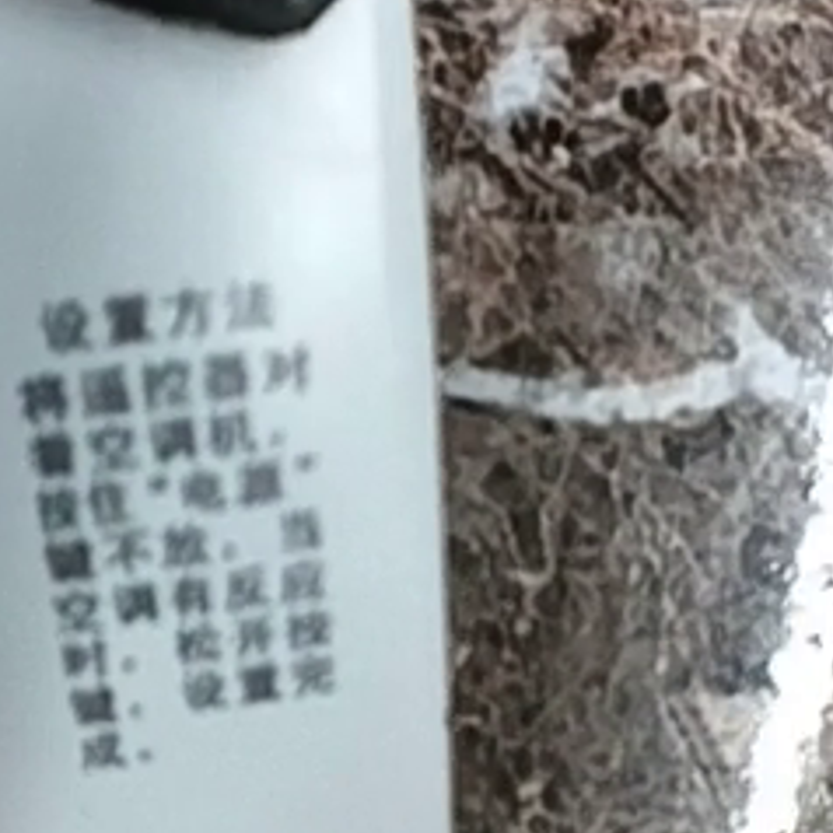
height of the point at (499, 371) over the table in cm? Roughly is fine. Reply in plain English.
Measured up from the table, the point at (499, 371) is at 0 cm.
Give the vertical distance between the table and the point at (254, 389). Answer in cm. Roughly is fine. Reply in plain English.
The point at (254, 389) is 7 cm above the table.
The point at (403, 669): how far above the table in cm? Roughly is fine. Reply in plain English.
Relative to the table, the height of the point at (403, 669) is 6 cm.
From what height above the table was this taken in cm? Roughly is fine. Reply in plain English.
The camera is 13 cm above the table.
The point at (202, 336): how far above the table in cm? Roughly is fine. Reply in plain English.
Relative to the table, the height of the point at (202, 336) is 7 cm.
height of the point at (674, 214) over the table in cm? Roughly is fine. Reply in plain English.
The point at (674, 214) is 0 cm above the table.
